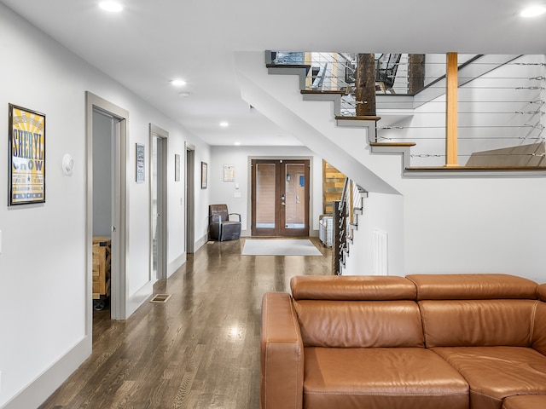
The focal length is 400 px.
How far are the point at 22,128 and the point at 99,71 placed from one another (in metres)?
1.36

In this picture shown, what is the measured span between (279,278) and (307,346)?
136 inches

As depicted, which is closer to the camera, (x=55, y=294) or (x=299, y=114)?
(x=55, y=294)

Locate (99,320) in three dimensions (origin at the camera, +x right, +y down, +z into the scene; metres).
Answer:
(-1.78, 1.19, 4.12)

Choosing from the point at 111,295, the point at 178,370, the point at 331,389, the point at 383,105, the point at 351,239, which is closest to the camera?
the point at 331,389

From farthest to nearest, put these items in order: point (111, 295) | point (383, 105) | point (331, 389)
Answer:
point (383, 105) > point (111, 295) > point (331, 389)

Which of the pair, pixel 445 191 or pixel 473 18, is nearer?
pixel 473 18

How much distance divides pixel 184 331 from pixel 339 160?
2166mm

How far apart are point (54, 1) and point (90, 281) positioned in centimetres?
209

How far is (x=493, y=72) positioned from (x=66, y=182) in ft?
12.8

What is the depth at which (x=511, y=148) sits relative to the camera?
3.63 m

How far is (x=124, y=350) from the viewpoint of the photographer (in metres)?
3.36

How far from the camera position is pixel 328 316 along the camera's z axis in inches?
99.1

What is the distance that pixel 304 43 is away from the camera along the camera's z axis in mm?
2900

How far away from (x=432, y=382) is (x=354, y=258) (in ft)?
9.33

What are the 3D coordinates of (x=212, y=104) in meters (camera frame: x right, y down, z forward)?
(-0.75, -1.24, 4.97)

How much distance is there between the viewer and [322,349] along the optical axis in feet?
7.87

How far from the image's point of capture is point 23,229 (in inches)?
93.4

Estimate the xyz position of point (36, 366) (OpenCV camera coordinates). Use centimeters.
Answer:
(-149, 102, 253)

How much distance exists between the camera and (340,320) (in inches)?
98.7

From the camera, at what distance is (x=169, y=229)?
5.98m

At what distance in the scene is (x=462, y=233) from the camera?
3.15 metres
